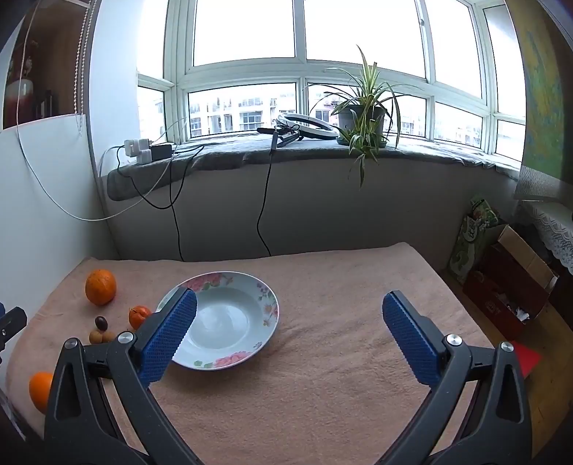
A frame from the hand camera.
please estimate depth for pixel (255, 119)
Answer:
~117.6 cm.
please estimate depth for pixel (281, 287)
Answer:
~36.8 cm.
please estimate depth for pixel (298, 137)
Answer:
~66.3 cm.
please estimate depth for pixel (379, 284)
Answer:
~35.6 cm.
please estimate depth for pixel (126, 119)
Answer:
~58.1 cm.
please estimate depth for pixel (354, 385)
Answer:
~20.2 cm.
